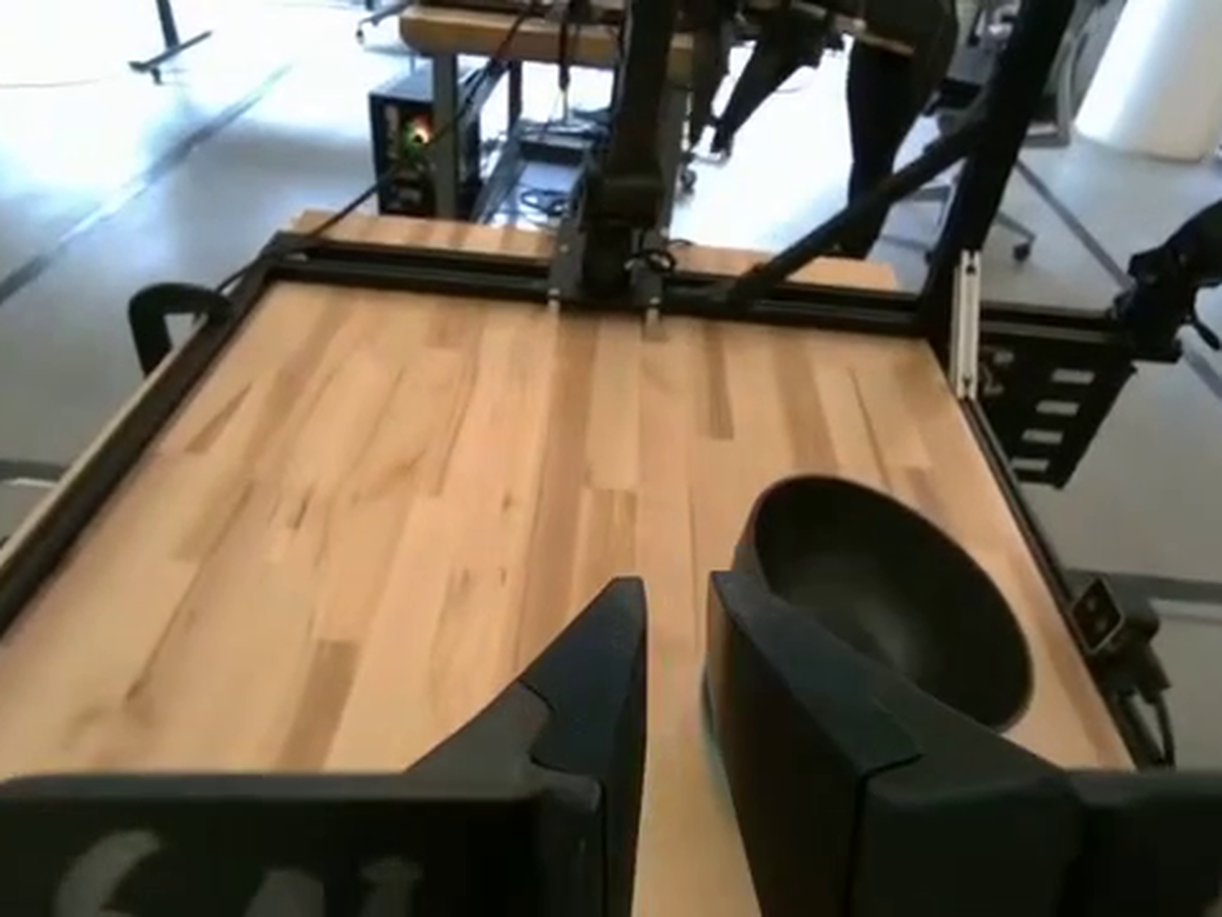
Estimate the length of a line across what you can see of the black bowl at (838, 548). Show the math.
Real span ≈ 15.0 cm
Edge pixels: (759, 498), (1030, 674)
Span in the image = √((1030 − 759)² + (674 − 498)²) = 323 px
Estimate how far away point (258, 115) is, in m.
3.77
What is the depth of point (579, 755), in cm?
6.0
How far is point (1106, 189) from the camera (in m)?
3.89
